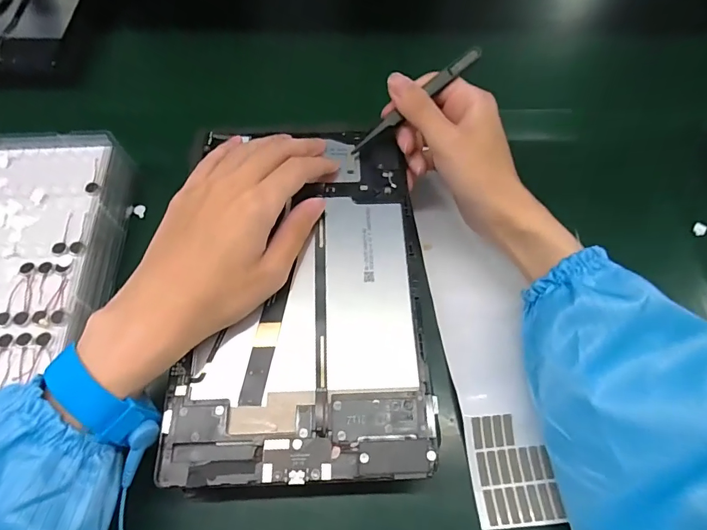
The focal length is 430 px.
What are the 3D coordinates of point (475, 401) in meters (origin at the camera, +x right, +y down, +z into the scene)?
(0.083, 0.093, 0.291)

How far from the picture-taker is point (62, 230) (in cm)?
31.2

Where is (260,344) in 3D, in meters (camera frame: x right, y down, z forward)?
(-0.057, 0.048, 0.261)

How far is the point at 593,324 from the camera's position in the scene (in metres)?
0.24

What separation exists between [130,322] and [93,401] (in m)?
0.04

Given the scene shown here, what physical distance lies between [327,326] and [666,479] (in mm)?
197

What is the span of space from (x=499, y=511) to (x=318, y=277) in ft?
0.61

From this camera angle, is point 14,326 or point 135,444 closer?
point 135,444

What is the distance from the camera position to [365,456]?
0.761ft

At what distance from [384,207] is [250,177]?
0.319 ft

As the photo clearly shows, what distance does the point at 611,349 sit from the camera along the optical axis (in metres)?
0.24

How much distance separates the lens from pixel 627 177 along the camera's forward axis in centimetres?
40.7

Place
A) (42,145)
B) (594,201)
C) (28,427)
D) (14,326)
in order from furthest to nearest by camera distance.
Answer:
(594,201), (42,145), (14,326), (28,427)

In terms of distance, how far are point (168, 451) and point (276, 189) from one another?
158 mm

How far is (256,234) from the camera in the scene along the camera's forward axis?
0.25 m

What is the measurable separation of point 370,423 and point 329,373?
1.48 inches

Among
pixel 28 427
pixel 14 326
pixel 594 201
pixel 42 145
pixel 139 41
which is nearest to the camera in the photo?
pixel 28 427

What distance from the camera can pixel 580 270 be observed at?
26.2cm

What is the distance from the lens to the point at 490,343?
316 mm

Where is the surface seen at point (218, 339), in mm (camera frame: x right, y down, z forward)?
(-82, 45, 261)

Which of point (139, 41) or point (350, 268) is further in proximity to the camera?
point (139, 41)

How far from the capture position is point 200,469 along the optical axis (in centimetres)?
23.0
